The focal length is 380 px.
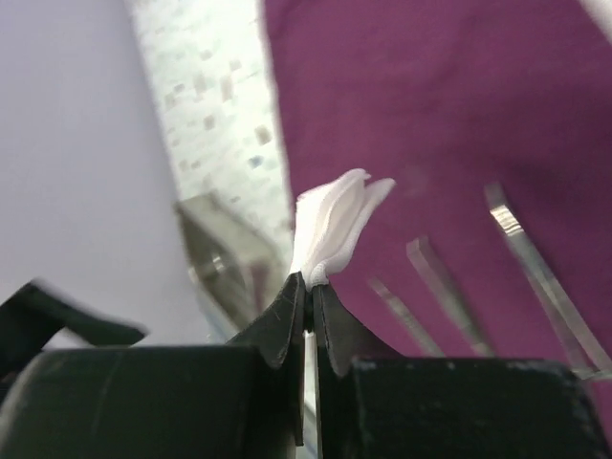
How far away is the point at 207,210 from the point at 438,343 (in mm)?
350

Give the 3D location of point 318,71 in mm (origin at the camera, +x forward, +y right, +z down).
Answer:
(250, 4, -110)

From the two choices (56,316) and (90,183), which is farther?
(90,183)

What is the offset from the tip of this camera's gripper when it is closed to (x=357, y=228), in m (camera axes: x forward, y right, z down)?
(-0.011, 0.017, -0.021)

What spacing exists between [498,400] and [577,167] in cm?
15.0

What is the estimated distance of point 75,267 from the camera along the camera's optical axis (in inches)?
26.28

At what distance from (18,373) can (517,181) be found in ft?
1.31

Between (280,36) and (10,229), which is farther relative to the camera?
(10,229)

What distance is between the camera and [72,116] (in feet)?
1.91

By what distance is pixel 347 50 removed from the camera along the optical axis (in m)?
0.22

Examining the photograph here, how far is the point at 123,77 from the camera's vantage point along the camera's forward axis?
0.60m

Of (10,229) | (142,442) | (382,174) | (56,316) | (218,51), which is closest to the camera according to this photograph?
(142,442)

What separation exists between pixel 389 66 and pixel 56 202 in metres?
0.62

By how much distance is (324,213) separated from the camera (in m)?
0.14

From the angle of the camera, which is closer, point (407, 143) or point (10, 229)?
point (407, 143)

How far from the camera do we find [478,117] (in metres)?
0.17

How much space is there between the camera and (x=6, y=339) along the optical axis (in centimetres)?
30.9

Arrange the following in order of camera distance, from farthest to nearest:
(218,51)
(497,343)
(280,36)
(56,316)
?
(218,51) → (56,316) → (280,36) → (497,343)

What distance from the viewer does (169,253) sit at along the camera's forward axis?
76.5 cm

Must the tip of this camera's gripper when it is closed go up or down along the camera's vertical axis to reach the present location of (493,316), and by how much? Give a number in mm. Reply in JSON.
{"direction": "down", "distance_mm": 26}

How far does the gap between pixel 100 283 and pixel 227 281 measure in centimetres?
27.5

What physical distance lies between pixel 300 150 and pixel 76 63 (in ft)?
1.55

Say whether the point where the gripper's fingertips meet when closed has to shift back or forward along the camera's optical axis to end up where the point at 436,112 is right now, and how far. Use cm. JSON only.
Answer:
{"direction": "forward", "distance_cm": 3.9}

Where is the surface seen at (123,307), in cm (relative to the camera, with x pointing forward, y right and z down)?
(75.0, -38.1, 14.5)

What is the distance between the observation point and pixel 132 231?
0.70 metres

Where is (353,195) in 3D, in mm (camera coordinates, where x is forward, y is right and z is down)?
(140, 15, -15)

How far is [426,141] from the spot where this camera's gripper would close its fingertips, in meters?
0.10
